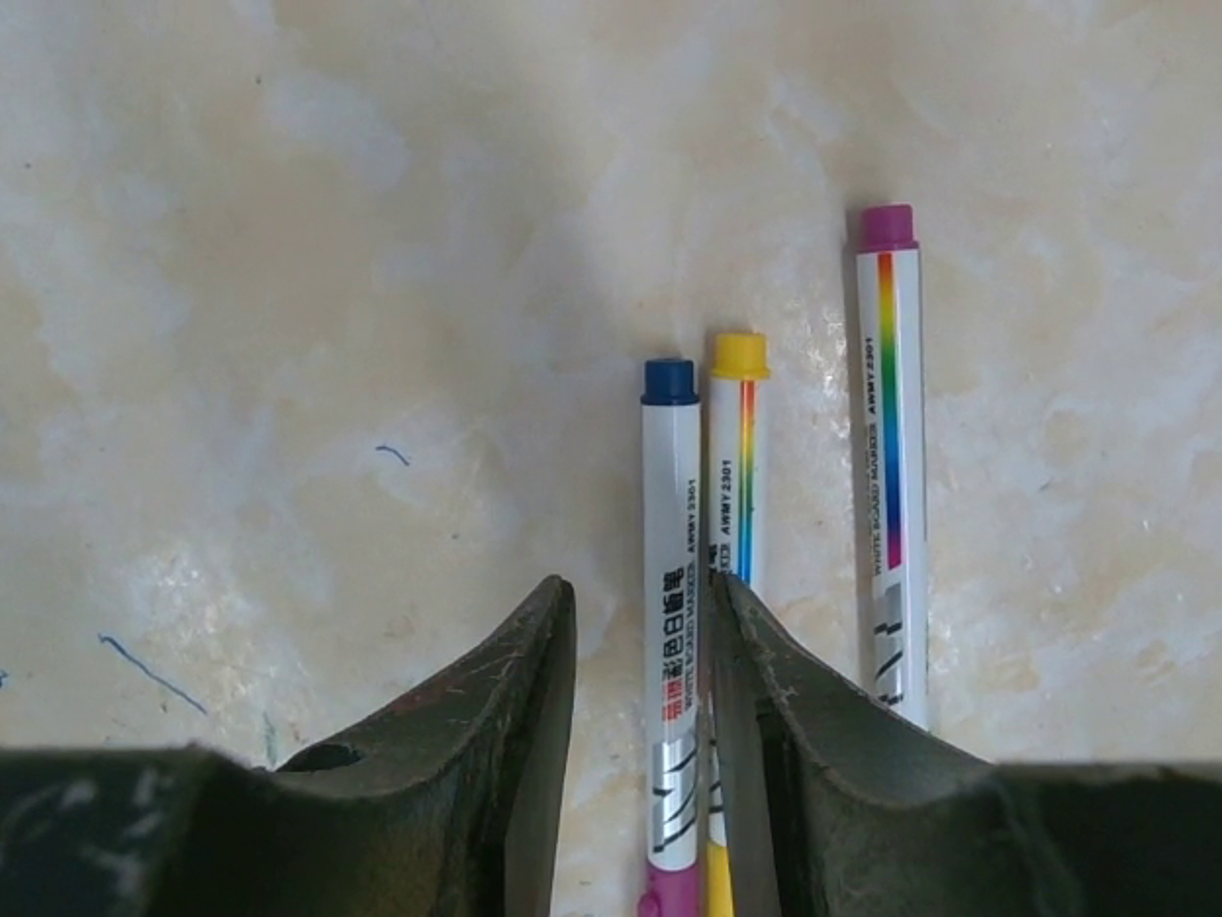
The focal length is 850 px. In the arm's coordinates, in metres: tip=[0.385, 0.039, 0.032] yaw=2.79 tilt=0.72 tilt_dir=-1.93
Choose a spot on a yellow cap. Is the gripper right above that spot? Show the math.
Yellow cap: pixel (737, 347)
Where the gripper would land: (643, 580)
Offset right in the picture ≈ 0.016 m
Offset up in the picture ≈ 0.042 m
Picture right, in the arm's axes = (cos(yaw), sin(yaw)) = (cos(2.79), sin(2.79)) = (-0.939, 0.344)
Picture up, in the arm's axes = (-sin(yaw), cos(yaw)) = (-0.344, -0.939)
Move = offset right × picture right + offset up × picture up = 0.016 × (-0.939, 0.344) + 0.042 × (-0.344, -0.939) = (-0.029, -0.034) m
Goal = tip + move = (0.385, 0.039) + (-0.029, -0.034) = (0.356, 0.005) m
Distance to move = √((-0.029)² + (-0.034)²) = 0.045 m
Lined up (within 0.02 m)? 0.045 ≥ 0.02, so no
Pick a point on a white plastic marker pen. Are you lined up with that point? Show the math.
White plastic marker pen: pixel (888, 259)
Where the gripper would land: (643, 580)
Offset right in the picture ≈ 0.042 m
Offset up in the picture ≈ 0.058 m
Picture right, in the arm's axes = (cos(yaw), sin(yaw)) = (cos(2.79), sin(2.79)) = (-0.939, 0.344)
Picture up, in the arm's axes = (-sin(yaw), cos(yaw)) = (-0.344, -0.939)
Move = offset right × picture right + offset up × picture up = 0.042 × (-0.939, 0.344) + 0.058 × (-0.344, -0.939) = (-0.059, -0.040) m
Goal = tip + move = (0.385, 0.039) + (-0.059, -0.040) = (0.326, -0.001) m
Distance to move = √((-0.059)² + (-0.040)²) = 0.071 m
Lined up (within 0.02 m)? 0.071 ≥ 0.02, so no
